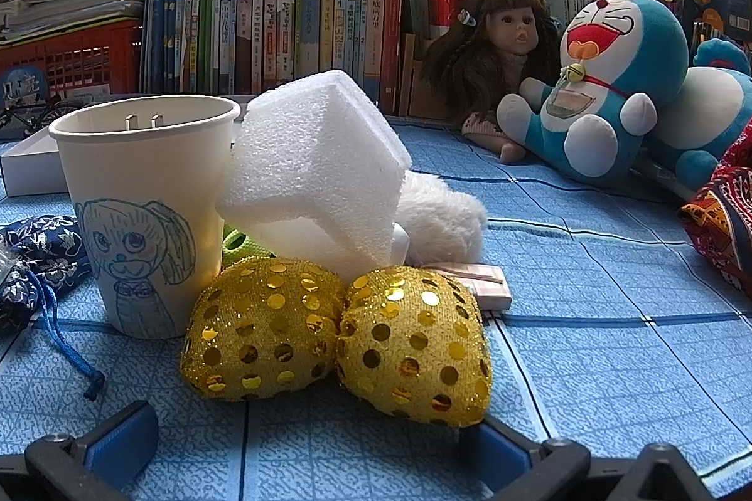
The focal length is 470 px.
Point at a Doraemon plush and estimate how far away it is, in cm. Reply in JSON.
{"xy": [623, 52], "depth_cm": 34.0}
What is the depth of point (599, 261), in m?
0.277
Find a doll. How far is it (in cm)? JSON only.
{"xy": [501, 41], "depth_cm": 48.3}
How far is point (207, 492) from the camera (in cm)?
13.1
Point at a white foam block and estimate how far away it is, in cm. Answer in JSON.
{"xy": [316, 174], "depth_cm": 14.8}
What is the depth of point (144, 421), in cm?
12.8
